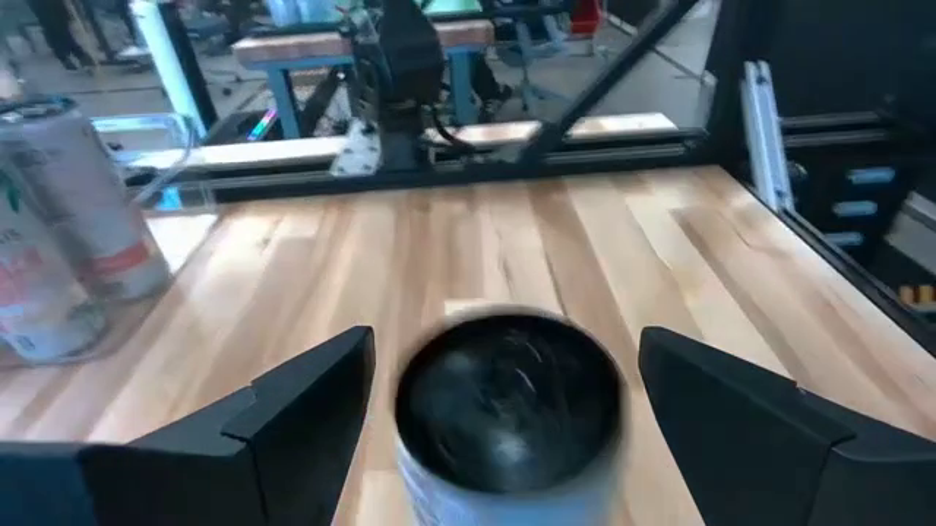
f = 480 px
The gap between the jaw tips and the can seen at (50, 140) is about 0.381 meters.
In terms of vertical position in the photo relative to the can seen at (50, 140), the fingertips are further down.
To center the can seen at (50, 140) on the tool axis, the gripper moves 0.300 meters left and 0.027 meters up.
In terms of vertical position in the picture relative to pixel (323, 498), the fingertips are further up.
